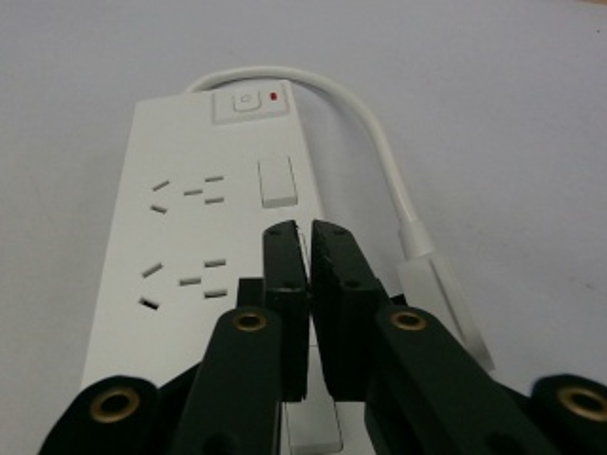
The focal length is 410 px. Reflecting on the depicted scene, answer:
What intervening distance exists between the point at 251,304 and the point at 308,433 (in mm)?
50

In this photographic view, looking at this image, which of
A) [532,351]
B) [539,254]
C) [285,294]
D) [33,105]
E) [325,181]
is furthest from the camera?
[33,105]

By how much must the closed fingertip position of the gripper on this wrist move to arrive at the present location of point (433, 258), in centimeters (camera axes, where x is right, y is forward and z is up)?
(4.1, 1.7, -0.3)

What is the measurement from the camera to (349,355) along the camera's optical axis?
0.251 feet

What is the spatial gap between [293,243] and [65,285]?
129mm

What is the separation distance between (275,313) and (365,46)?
25.6cm

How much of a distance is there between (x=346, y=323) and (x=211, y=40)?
0.934ft

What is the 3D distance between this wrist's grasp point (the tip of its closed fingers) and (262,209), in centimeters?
5.3

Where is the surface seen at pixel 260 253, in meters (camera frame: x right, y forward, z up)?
(-0.016, 0.148, -0.009)

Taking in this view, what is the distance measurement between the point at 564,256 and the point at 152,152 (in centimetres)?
18.0

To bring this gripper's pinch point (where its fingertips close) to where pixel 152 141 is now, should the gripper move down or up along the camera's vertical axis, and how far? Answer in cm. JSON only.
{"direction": "up", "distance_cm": 4.8}

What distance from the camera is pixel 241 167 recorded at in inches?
6.94

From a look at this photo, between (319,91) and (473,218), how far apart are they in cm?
12.0

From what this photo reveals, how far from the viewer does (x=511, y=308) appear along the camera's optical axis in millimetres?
159

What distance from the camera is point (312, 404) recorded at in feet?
0.36

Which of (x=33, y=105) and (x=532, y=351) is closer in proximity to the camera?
(x=532, y=351)

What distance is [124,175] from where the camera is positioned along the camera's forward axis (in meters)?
0.18

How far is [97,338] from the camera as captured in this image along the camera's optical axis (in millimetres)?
129

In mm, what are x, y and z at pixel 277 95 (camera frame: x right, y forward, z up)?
(-13, 206, 66)

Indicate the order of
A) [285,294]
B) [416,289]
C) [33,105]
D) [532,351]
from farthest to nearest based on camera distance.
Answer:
[33,105]
[532,351]
[416,289]
[285,294]

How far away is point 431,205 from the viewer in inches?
7.54

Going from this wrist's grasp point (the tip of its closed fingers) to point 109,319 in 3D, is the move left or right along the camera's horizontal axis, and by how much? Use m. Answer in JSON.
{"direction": "left", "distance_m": 0.064}

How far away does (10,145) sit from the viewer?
9.20 inches

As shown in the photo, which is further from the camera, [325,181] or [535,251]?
[325,181]

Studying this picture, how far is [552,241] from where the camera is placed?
0.18 m

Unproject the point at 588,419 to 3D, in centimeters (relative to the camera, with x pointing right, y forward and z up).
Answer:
(3.5, 5.5, -2.4)

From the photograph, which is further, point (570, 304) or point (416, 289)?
point (570, 304)
